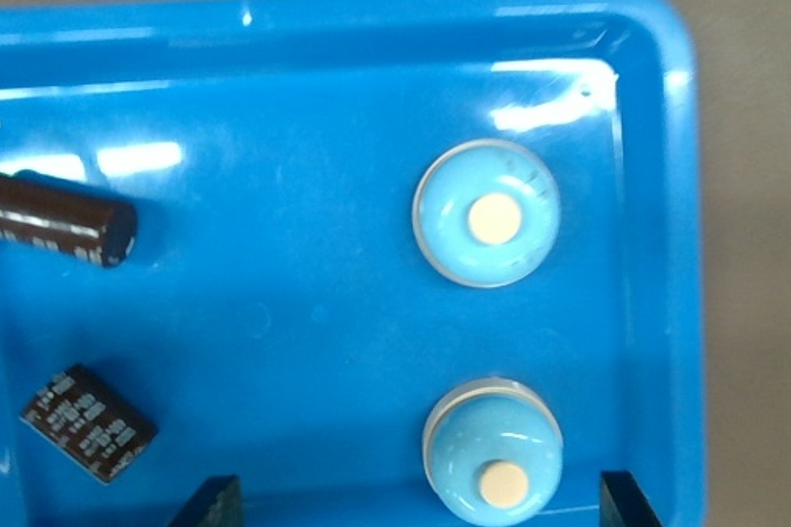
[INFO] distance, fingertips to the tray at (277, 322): 13.8 centimeters
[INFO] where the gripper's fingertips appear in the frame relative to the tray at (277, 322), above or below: below
